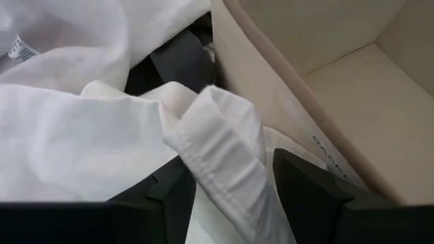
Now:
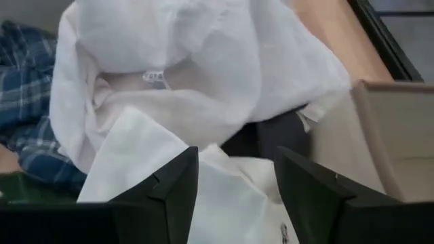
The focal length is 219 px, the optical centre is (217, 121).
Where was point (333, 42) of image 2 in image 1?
out of view
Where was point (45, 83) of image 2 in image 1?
out of view
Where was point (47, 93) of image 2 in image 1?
out of view
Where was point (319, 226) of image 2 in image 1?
on the gripper
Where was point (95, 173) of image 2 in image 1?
out of view
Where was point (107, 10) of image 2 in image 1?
out of view
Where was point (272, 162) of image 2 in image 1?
[176, 86]
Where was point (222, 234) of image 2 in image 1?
[140, 166]
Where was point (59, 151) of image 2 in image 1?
out of view
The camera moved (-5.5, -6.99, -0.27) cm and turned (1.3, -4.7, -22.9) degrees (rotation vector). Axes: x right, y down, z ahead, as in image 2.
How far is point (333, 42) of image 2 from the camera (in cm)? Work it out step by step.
In image 1: out of view, so can't triangulate
Depth ≈ 47.0 cm
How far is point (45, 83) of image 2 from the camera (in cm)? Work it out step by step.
In image 1: out of view, so can't triangulate
Depth ≈ 24.9 cm
